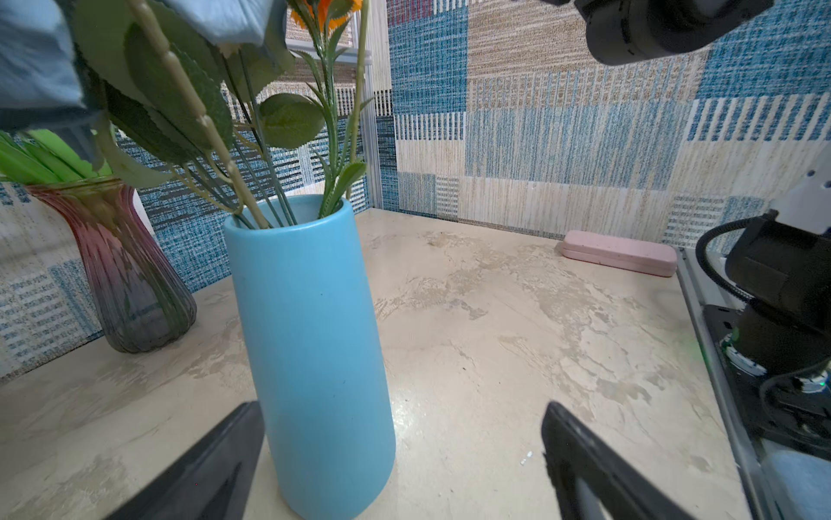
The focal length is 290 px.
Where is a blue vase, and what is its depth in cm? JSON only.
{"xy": [310, 337], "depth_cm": 16.1}
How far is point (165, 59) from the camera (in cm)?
10.1
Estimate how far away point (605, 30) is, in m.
0.205
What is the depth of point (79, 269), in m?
0.435
